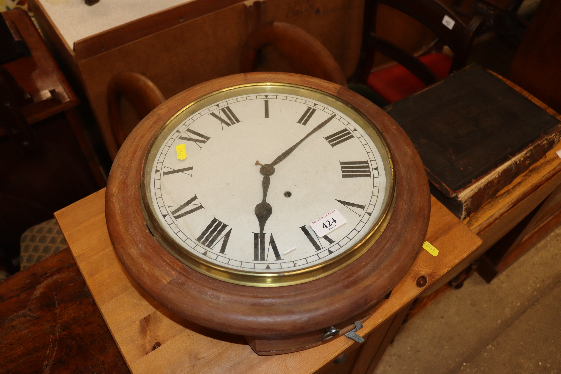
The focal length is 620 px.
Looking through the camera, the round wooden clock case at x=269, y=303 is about 69.6 centimetres away.
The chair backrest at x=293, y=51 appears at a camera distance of 105.4 centimetres.
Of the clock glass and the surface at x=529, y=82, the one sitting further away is the surface at x=529, y=82.
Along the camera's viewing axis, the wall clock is 75.4 centimetres out.
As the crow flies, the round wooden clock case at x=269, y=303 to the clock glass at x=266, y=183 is 15.6 centimetres.
